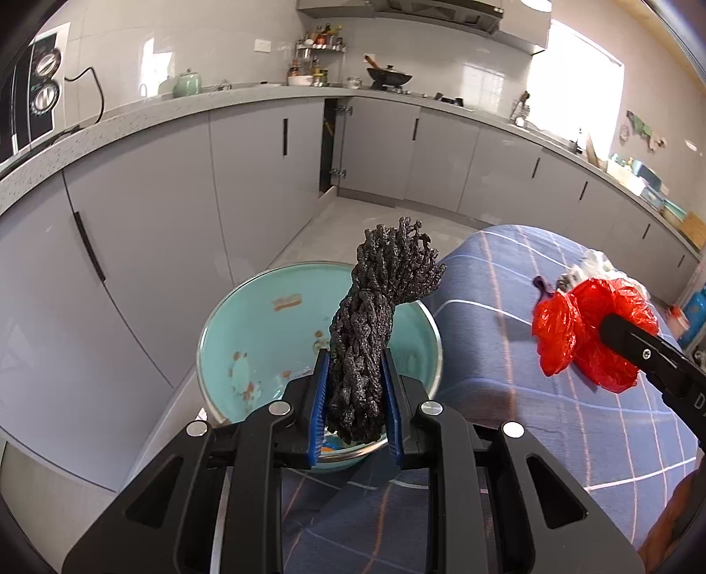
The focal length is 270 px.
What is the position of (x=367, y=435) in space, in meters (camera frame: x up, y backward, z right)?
(-0.056, -0.096, 0.006)

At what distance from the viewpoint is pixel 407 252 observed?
0.468 feet

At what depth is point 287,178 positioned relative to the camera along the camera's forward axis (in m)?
1.04

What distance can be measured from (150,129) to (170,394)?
2.297 feet

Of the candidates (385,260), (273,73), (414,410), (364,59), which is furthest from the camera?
(364,59)

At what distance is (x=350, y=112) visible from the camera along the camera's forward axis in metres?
1.47

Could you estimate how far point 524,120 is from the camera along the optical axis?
60.49 inches

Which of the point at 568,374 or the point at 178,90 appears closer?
the point at 568,374

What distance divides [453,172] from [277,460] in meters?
1.84

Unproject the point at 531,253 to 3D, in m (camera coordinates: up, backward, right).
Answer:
(0.060, -0.374, 0.292)

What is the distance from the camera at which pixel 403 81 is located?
1.44 m

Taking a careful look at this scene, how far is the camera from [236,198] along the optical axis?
75.4 centimetres

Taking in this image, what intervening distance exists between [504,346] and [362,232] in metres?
1.40

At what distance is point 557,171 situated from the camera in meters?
1.29

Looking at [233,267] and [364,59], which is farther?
[364,59]

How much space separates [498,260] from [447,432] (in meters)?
0.33

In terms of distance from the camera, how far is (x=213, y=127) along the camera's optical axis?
0.53 metres

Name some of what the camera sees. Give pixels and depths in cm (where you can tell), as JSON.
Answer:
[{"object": "red bag", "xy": [582, 326], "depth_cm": 11.0}, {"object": "teal bin", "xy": [247, 335], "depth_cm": 30.6}, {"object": "black foam net sleeve", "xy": [375, 326]}]
